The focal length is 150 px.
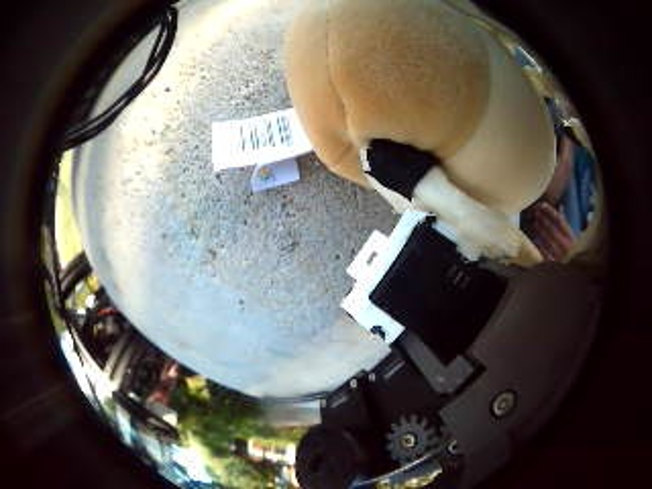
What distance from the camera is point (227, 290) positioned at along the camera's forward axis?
9.6 centimetres

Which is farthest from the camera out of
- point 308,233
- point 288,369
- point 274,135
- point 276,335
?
point 288,369

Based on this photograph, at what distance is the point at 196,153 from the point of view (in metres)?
0.062

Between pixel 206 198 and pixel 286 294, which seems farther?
pixel 286 294

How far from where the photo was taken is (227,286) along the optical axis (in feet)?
0.311

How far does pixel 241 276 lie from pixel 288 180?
0.222ft

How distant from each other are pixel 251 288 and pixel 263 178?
0.236ft

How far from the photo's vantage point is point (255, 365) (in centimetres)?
14.3

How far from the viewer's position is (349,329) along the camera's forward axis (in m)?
0.126

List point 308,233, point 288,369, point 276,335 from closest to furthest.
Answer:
1. point 308,233
2. point 276,335
3. point 288,369

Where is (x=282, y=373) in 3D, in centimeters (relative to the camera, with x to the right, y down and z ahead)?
(-5.5, 17.2, 15.6)

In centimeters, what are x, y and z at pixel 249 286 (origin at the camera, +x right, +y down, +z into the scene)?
(-5.1, 3.1, 9.7)

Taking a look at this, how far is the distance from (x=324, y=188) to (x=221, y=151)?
0.198 ft

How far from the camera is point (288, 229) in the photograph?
0.283 feet

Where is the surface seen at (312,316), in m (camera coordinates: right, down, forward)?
(-0.010, 0.060, 0.114)

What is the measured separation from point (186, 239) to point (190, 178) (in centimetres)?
3.9

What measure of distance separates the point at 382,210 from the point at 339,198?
28mm

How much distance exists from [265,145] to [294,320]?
0.398 ft

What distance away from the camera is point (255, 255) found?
0.292 ft

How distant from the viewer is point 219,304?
0.100 meters

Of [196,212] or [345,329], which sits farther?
[345,329]

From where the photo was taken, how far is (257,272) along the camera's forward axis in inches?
3.68

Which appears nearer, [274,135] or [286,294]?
[274,135]
